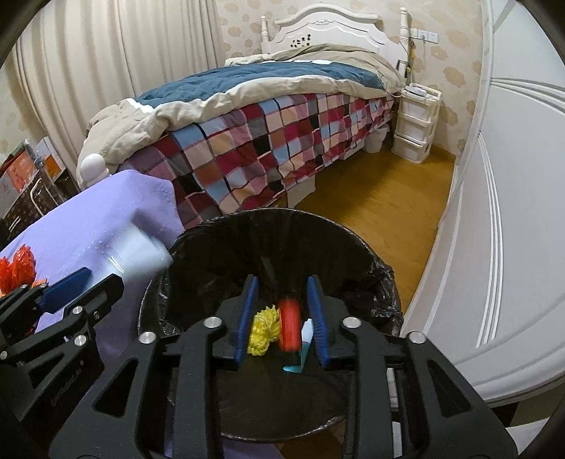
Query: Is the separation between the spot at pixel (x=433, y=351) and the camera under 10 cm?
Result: Yes.
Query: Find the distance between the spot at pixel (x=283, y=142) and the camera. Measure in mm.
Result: Approx. 679 mm.
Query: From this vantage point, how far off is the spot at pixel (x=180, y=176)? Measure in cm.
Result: Approx. 46.7 cm.
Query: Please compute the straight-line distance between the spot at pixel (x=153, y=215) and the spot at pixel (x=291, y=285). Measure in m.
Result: Approx. 0.221 m.
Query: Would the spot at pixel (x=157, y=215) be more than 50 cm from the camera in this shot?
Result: No.
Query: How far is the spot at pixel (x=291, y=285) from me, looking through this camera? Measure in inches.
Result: Approx. 12.3 in.
